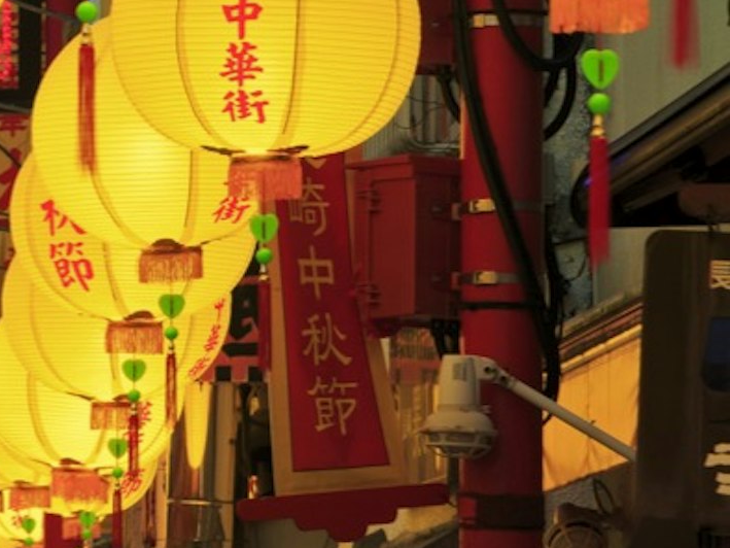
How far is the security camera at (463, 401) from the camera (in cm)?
1722.7
